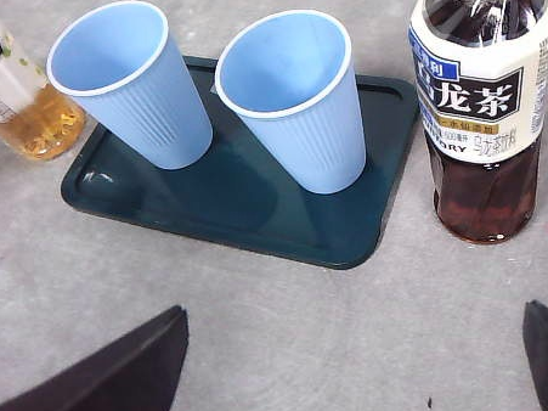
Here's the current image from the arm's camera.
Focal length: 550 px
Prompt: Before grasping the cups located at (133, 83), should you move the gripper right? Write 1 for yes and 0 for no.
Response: 0

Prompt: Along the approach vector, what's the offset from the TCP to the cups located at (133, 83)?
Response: 9.5 in forward.

